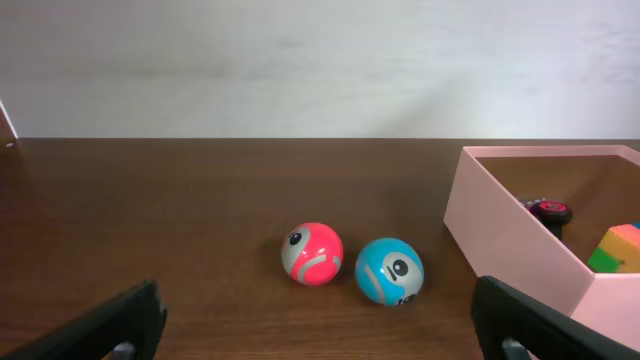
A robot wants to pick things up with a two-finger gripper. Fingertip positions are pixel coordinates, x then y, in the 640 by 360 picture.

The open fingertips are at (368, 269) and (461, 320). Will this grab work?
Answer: No

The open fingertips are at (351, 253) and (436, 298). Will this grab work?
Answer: Yes

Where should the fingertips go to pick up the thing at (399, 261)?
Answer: [[348, 282], [425, 276]]

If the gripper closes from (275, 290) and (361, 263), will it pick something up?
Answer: No

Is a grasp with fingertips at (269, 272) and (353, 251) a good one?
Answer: Yes

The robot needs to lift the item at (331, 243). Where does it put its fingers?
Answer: [[275, 283], [344, 240]]

